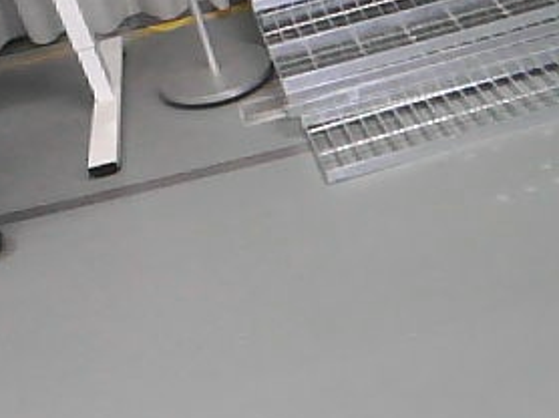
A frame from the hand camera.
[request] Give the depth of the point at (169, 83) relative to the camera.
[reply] approximately 92.5 in
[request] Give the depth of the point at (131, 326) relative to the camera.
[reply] approximately 64.7 in
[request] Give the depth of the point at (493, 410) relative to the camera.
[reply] approximately 51.0 in
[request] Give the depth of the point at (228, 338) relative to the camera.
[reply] approximately 61.4 in
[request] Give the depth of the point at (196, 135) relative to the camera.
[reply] approximately 84.5 in
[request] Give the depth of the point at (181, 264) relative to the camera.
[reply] approximately 69.3 in
